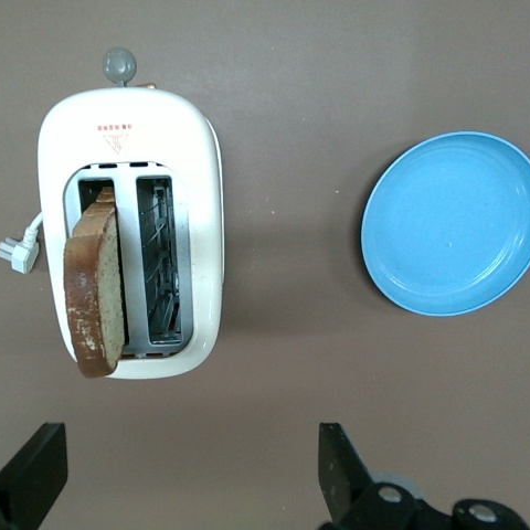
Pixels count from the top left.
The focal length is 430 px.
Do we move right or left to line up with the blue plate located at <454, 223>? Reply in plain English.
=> Easy: right.
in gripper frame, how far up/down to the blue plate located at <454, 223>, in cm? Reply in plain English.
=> Move 8.6 cm up.
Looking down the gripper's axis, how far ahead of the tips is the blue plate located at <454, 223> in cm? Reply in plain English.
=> Still 31.5 cm.
